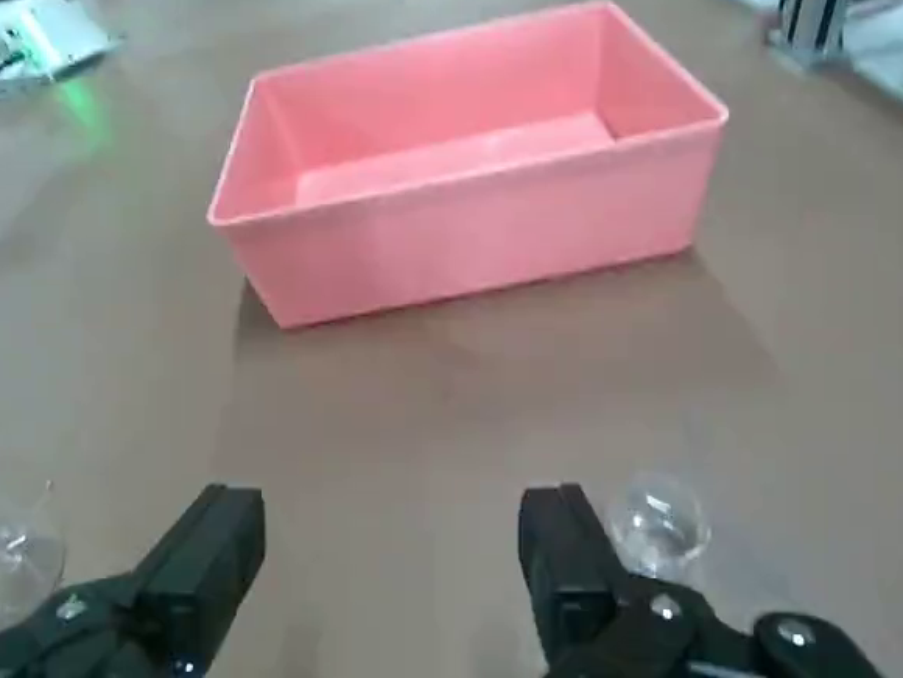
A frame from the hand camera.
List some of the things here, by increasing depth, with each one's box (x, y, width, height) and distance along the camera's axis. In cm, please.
1. clear glass: [607, 474, 103, 107], 28.8 cm
2. pink plastic bin: [209, 2, 518, 325], 55.6 cm

